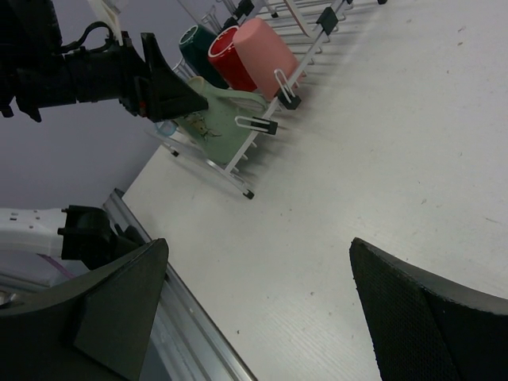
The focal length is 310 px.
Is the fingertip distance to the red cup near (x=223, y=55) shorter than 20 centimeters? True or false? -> False.
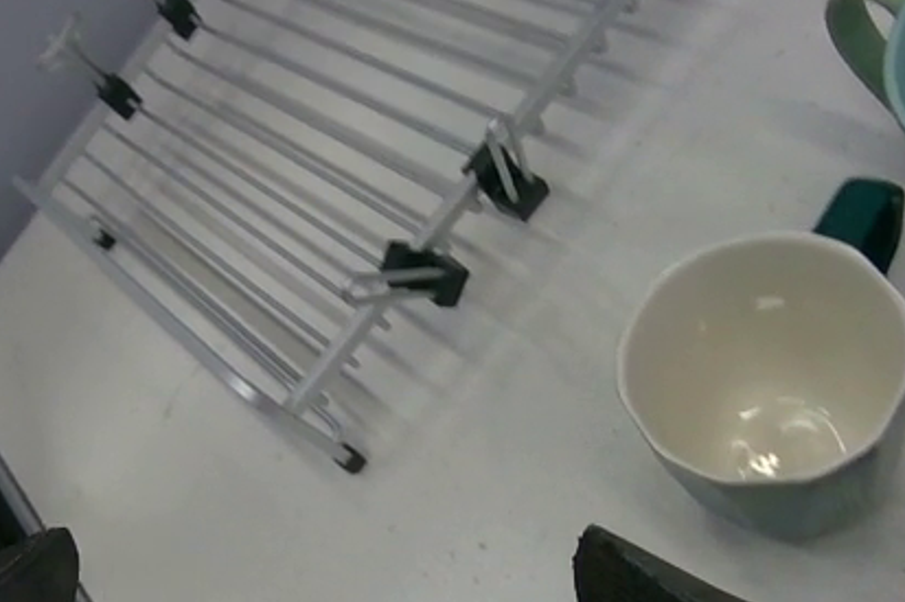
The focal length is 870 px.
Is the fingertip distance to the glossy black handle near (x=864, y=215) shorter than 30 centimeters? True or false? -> True.
